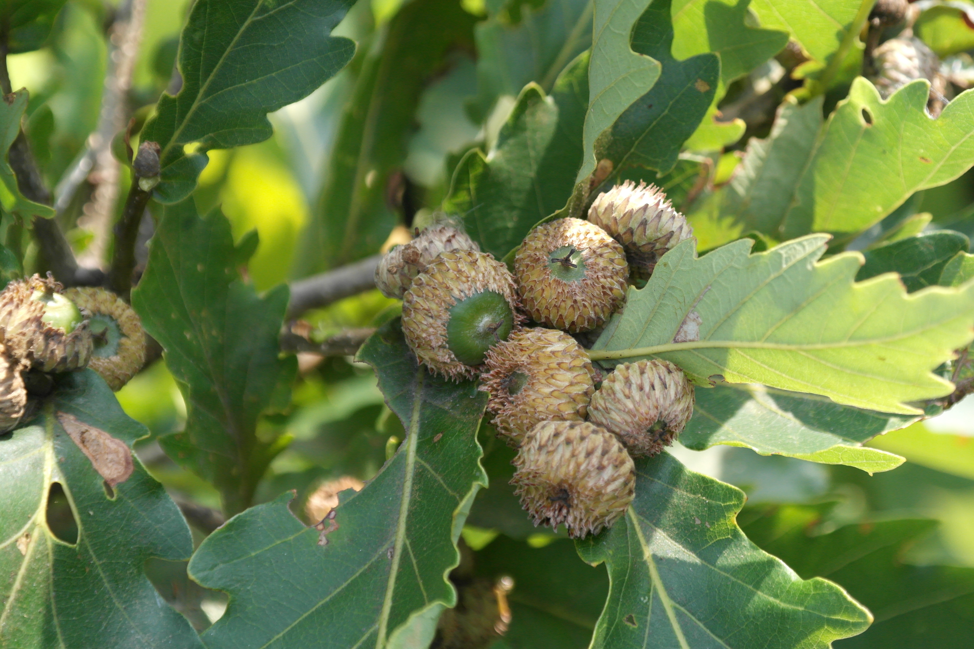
For the cluster of acorn seen at (x=546, y=348), is its width over 3.3 inches? Reply YES or NO. NO
what is distance of the cluster of acorn seen at (x=546, y=348) to the camera
No need to be exact. Reply in plain English. 6 inches from the camera.
width check, the scaly acorn cap seen at (x=459, y=311) vs 2 inches: is it wider
Reply YES or NO. NO
In this image, which is closer: the dark green leaf seen at (x=214, y=347) or the scaly acorn cap seen at (x=459, y=311)? Reply in plain English. The scaly acorn cap is nearer.
From this vantage point, how far off is the small brown leaf fragment seen at (x=99, y=449)? No need to be exact. Reply in plain English. 6 inches from the camera.
